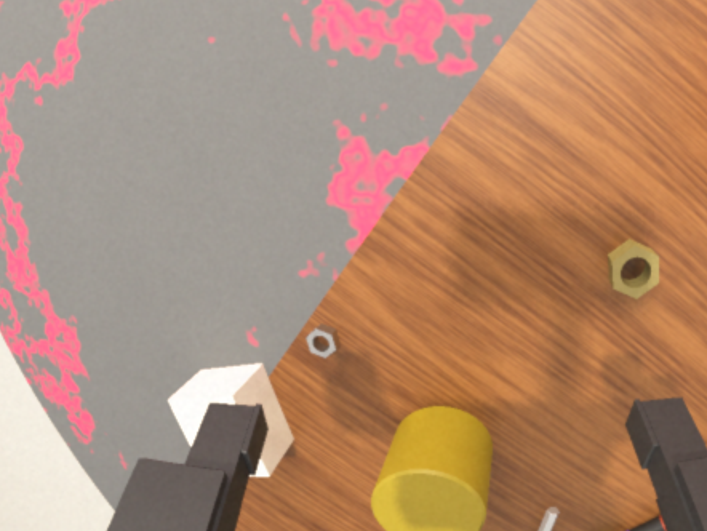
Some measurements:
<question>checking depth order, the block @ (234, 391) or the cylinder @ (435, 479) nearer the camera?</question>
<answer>the cylinder</answer>
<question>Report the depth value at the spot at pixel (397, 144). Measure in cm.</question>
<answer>20.0 centimeters</answer>
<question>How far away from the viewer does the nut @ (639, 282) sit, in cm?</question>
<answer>18.1 centimeters</answer>
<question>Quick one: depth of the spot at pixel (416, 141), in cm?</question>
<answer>19.7 centimeters</answer>
